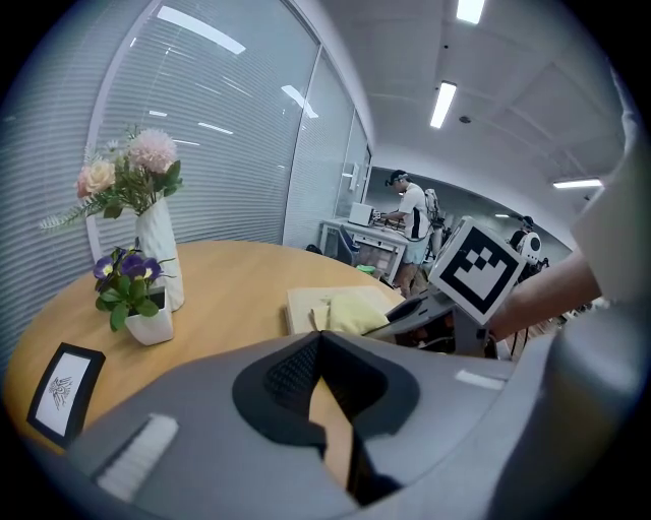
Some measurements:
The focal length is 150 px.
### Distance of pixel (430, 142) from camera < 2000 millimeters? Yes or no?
no

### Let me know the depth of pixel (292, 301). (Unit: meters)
0.265 meters

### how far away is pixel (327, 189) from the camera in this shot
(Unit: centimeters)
171.4 centimeters

